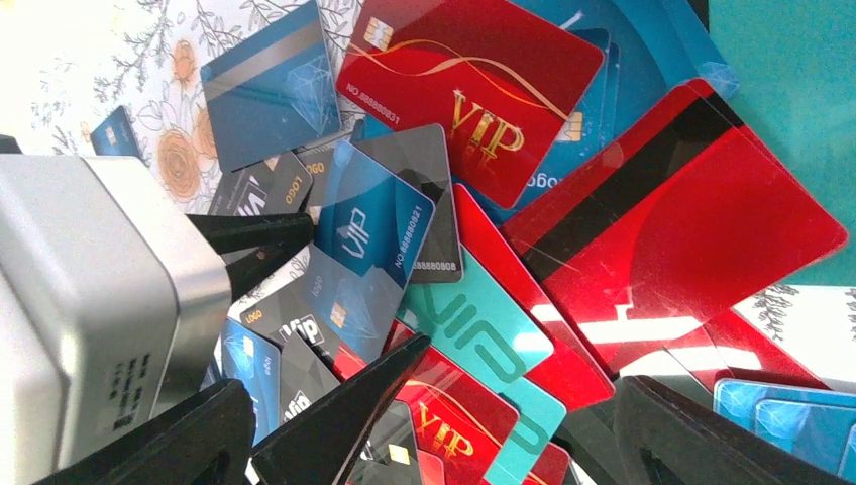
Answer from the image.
Input: With the gripper opened to 100 mm, will the teal VIP card at (464, 312) fit between the fingers? True or false?
Output: true
Input: depth of the red VIP card at (450, 65)
Measure in mm.
Output: about 143 mm
Input: Tell me which of the teal VIP card at (464, 312) and the blue card at (269, 88) sits nearer to the lens.
Output: the teal VIP card
Input: How far are the blue card at (269, 88) and the teal VIP card at (464, 312) from each other (mm)?
Output: about 132 mm
